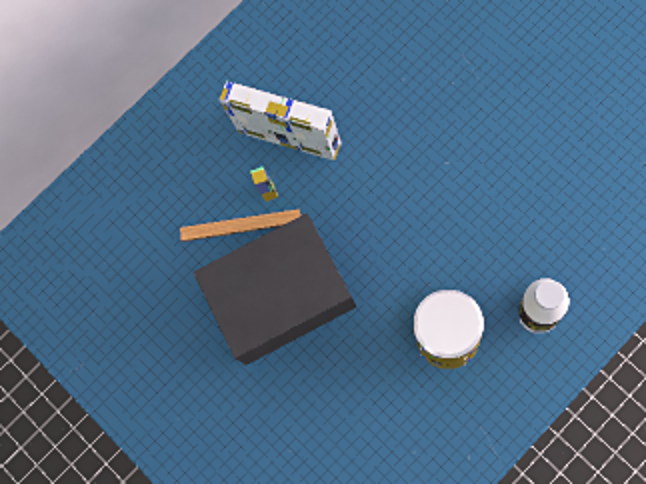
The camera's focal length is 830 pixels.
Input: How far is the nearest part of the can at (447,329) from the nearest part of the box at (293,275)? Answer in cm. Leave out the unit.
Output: 7.8
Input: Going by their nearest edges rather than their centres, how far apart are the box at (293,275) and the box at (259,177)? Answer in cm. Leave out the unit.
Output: 5.7
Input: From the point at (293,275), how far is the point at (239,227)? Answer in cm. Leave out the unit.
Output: 12.2
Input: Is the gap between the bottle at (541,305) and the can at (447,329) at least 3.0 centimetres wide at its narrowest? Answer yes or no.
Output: yes
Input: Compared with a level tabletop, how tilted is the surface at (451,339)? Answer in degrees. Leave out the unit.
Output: 0
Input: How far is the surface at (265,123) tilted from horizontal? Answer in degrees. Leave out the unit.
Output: 89
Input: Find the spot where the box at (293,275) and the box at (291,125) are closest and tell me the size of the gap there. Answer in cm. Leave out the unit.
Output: 8.9
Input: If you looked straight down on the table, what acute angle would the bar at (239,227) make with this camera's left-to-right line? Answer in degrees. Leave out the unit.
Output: 7
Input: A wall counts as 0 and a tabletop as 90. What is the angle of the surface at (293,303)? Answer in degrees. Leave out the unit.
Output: 90
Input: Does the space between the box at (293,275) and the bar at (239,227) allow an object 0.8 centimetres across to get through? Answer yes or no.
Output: yes
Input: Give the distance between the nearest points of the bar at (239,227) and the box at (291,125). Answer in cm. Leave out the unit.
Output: 7.5
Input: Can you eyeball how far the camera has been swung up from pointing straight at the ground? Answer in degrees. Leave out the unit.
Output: 17
